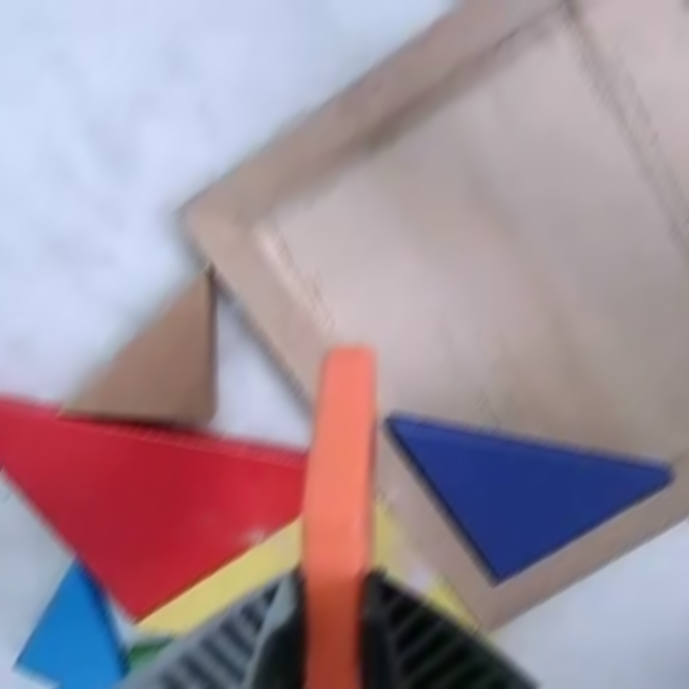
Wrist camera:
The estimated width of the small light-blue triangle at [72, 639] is 2.4 cm.
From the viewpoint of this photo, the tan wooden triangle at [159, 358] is 19.2 cm away.
